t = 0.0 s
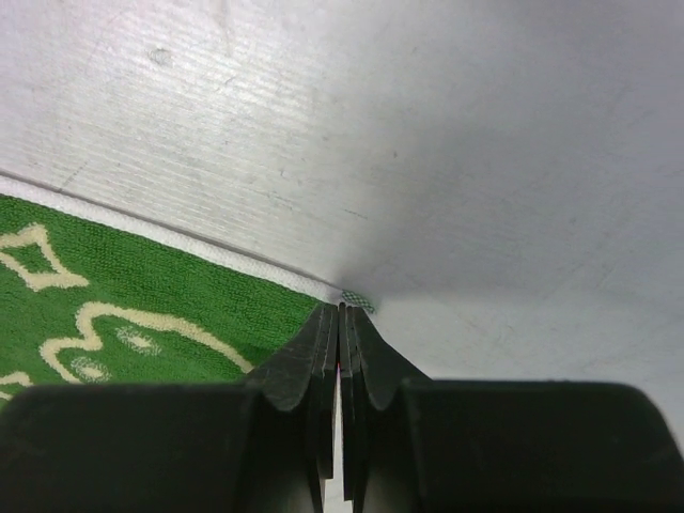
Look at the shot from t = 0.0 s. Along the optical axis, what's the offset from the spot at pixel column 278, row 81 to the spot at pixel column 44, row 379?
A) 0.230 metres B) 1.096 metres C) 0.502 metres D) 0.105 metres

D

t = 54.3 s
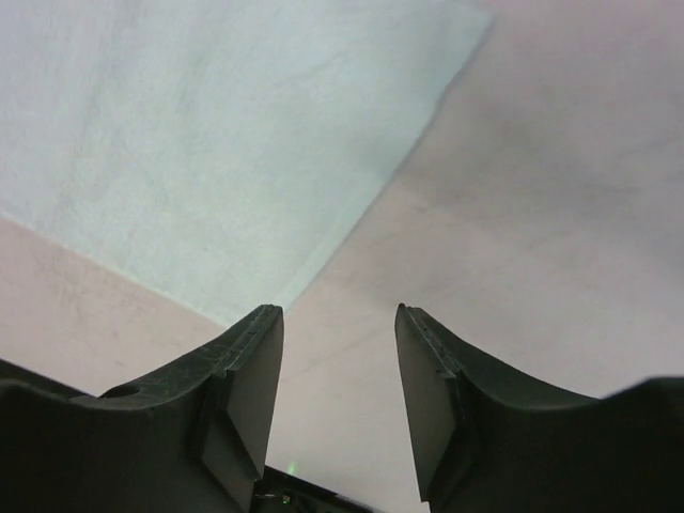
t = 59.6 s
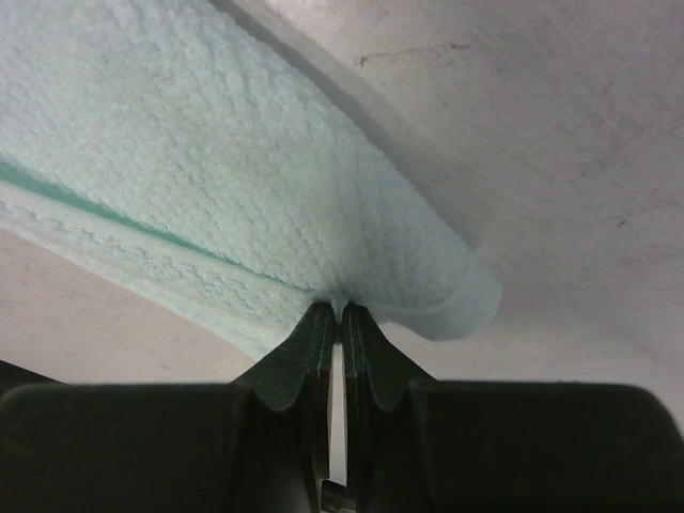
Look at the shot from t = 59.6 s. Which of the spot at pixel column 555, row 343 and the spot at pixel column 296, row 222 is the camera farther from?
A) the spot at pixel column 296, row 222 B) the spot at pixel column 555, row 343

B

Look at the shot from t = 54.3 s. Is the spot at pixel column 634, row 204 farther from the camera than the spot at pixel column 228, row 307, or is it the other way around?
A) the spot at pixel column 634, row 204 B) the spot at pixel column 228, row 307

B

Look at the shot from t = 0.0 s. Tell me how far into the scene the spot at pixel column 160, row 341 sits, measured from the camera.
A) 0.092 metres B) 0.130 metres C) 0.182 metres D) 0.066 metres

C

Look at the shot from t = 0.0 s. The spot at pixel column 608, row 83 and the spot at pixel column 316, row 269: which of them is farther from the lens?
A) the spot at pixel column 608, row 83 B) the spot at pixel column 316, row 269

B

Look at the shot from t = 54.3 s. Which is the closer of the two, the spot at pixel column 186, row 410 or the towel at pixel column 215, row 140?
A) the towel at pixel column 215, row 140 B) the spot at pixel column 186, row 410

B

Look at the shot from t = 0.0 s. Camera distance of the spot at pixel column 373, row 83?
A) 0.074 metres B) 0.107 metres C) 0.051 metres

B

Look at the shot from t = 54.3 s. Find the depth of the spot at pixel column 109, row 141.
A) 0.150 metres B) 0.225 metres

B

